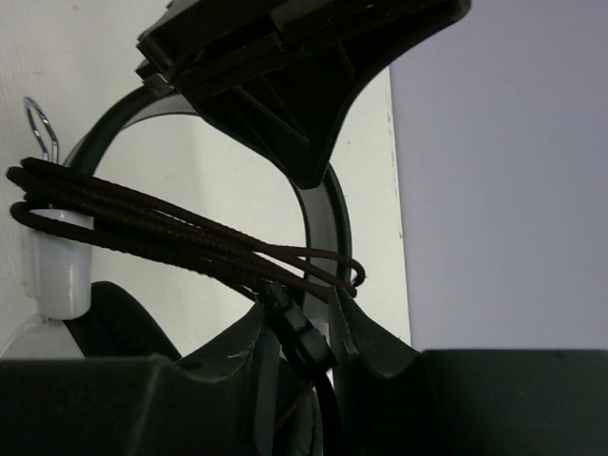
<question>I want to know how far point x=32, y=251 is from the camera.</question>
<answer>13.3 cm.</answer>
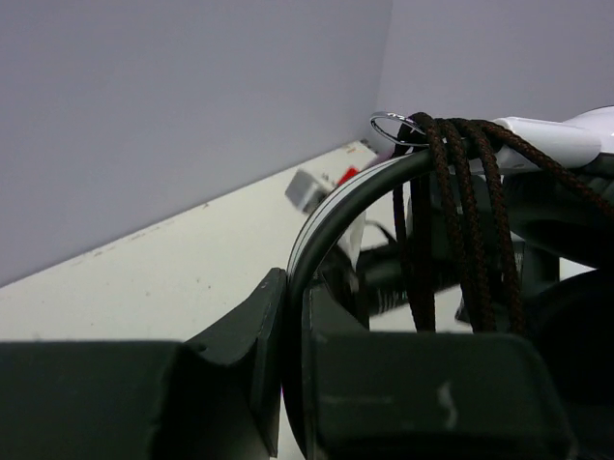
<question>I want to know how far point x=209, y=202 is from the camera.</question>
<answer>83.8 cm.</answer>
